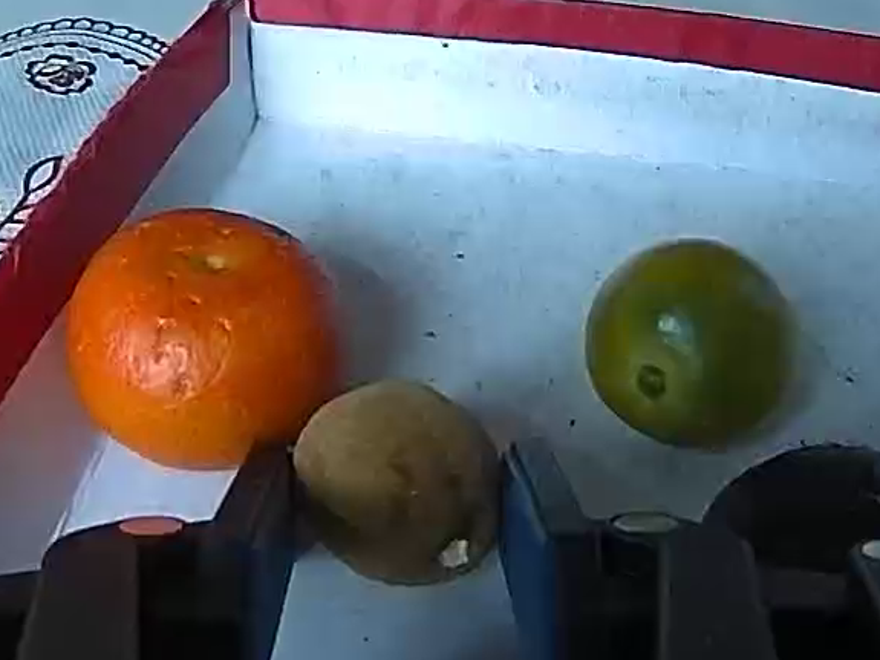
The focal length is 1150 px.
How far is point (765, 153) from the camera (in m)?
0.235
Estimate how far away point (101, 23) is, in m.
0.297
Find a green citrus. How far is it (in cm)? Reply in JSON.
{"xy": [689, 345], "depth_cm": 16.7}
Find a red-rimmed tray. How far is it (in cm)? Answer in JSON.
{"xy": [870, 62], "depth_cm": 22.4}
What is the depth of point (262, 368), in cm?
16.0
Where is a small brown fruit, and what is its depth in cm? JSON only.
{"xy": [395, 483], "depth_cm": 13.8}
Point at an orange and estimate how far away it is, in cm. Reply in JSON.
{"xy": [199, 337], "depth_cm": 15.9}
